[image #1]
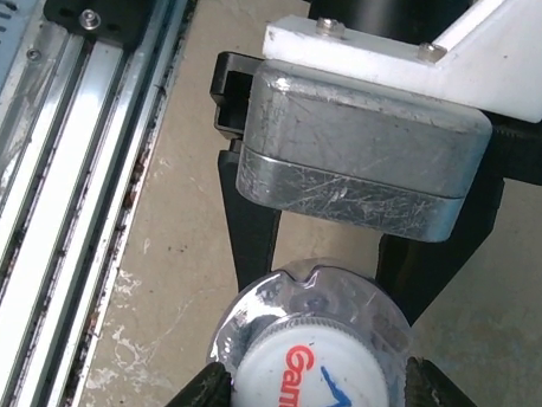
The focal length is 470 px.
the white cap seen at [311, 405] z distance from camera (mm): 86
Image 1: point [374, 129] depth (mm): 75
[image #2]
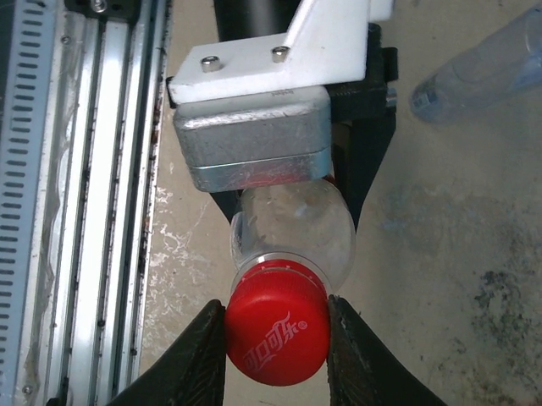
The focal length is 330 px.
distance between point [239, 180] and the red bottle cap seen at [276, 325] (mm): 41
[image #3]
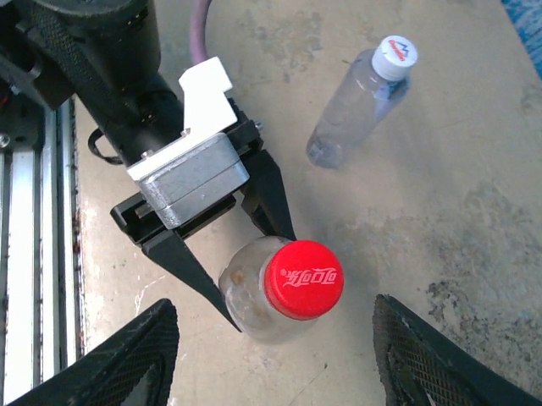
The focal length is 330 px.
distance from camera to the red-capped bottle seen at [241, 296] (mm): 176
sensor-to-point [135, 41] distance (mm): 166
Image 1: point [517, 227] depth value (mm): 392
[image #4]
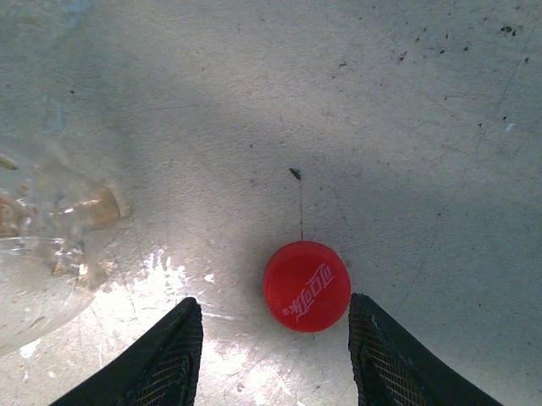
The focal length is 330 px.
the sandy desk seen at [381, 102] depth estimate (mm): 117
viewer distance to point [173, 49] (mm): 119
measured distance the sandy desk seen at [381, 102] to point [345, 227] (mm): 46
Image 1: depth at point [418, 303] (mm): 148
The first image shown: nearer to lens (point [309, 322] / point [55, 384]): point [309, 322]
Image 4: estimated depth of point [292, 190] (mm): 119
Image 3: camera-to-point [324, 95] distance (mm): 459
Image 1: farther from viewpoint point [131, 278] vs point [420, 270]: point [131, 278]
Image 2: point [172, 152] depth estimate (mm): 346
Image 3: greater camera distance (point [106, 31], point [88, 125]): point [88, 125]
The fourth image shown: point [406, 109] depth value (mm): 117
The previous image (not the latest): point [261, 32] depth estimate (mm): 476
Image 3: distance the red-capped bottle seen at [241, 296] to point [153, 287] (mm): 203
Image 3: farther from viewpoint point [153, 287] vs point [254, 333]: point [153, 287]
